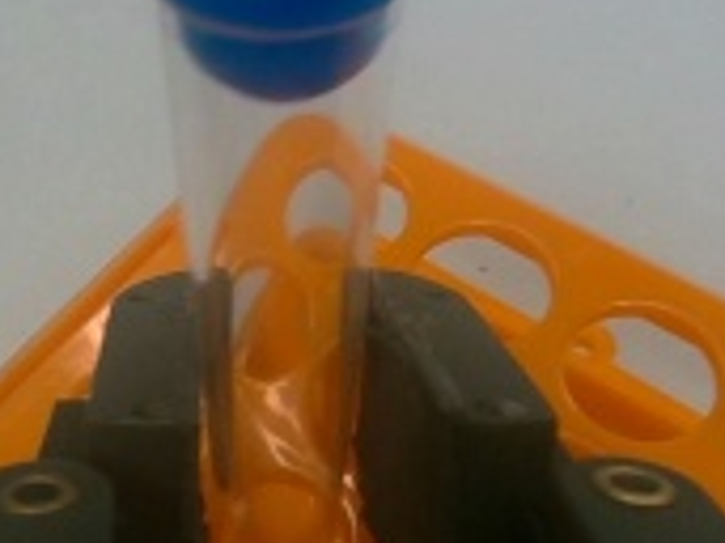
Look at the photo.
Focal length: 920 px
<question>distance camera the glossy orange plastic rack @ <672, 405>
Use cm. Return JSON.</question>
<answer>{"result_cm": 11.8}</answer>
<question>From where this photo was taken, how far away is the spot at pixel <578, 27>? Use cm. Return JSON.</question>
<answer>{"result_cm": 22.9}</answer>
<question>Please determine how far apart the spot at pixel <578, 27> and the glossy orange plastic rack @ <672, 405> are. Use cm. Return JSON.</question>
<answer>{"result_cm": 13.3}</answer>
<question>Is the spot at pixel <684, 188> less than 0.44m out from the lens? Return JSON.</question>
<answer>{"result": true}</answer>
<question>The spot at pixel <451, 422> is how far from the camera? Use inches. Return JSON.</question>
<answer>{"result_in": 2.9}</answer>
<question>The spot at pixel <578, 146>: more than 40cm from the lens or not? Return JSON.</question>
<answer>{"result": false}</answer>
